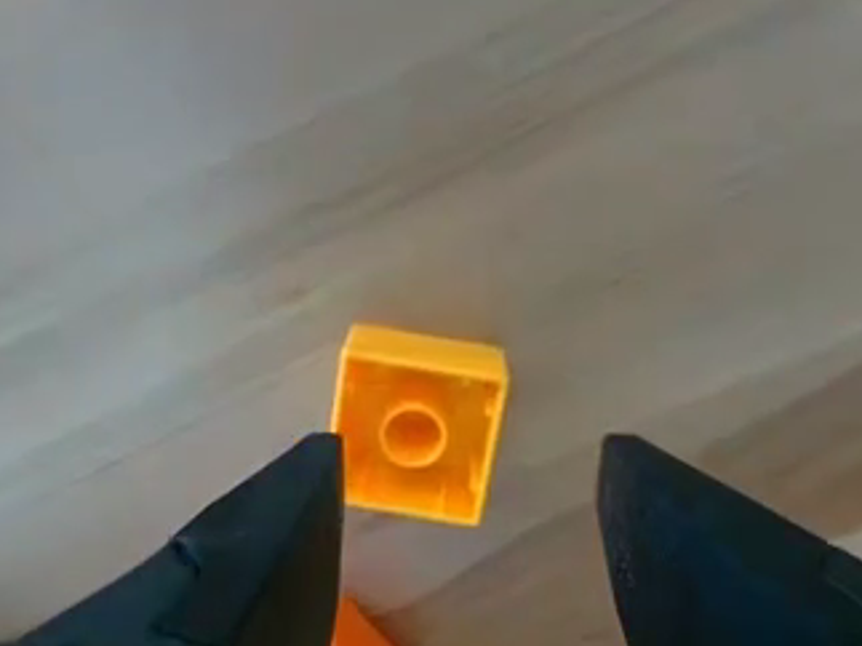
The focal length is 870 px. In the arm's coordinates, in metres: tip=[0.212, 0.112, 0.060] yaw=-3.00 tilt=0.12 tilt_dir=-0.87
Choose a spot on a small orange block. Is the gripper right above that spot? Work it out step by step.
Small orange block: pixel (420, 388)
Where the gripper would land: (478, 346)
Gap right in the picture ≈ -0.011 m
Gap up in the picture ≈ -0.007 m
Picture right, in the arm's axes = (cos(yaw), sin(yaw)) = (cos(-3.00), sin(-3.00)) = (-0.990, -0.141)
Picture up, in the arm's axes = (-sin(yaw), cos(yaw)) = (0.141, -0.990)
Move = gap right · picture right + gap up · picture up = -0.011 · (-0.990, -0.141) + (-0.007) · (0.141, -0.990) = (0.010, 0.008) m
Goal = tip + move = (0.212, 0.112) + (0.010, 0.008) = (0.222, 0.120) m
Length of the move = √(0.010² + 0.008²) = 0.013 m
Lined up (within 0.02 m)? 0.013 < 0.02, so yes
